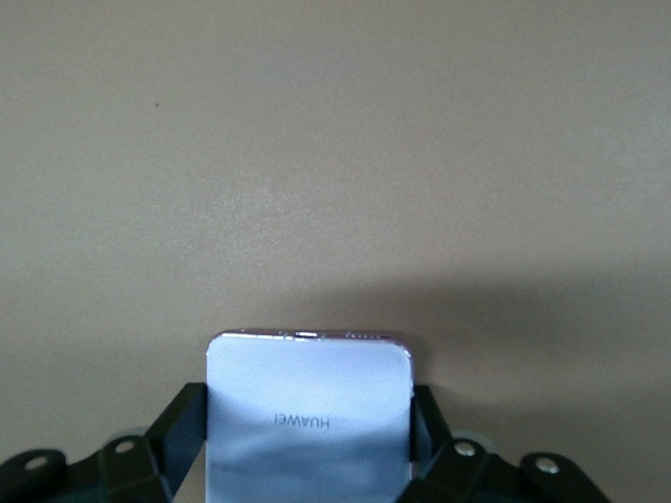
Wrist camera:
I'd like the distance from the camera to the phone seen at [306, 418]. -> 14.2 centimetres.
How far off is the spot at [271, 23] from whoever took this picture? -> It's 16.5 centimetres away.
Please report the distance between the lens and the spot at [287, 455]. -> Approximately 14.2 centimetres.
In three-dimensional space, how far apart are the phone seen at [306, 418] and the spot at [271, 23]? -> The distance is about 15.5 centimetres.
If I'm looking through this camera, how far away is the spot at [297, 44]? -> 16.3 centimetres.
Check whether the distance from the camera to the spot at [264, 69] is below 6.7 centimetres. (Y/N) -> N
